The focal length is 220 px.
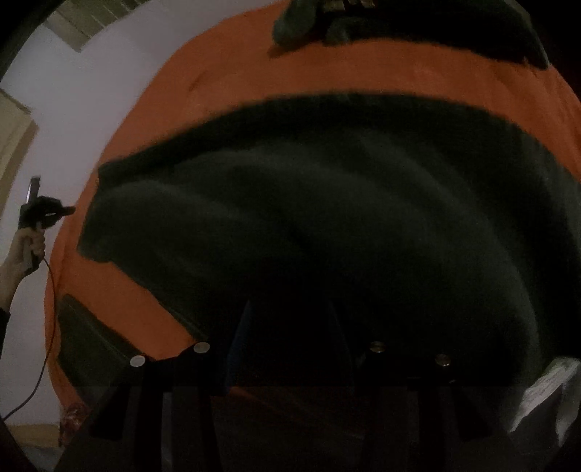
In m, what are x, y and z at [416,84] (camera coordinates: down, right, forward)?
(-0.176, 0.139, 0.167)

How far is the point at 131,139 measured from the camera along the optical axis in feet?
1.273

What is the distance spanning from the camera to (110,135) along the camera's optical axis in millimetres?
555

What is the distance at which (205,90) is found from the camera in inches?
12.20

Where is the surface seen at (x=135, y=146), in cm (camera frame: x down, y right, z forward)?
(-21.0, -32.5, 35.9)

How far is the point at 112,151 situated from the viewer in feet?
1.456

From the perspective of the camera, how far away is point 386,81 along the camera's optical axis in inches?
7.12

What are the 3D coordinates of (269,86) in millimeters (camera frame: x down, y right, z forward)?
(-210, -26, 242)

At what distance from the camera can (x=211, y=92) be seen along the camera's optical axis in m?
0.298

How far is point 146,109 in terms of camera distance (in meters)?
0.425

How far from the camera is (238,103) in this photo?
253 millimetres

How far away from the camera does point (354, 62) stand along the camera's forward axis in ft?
0.672
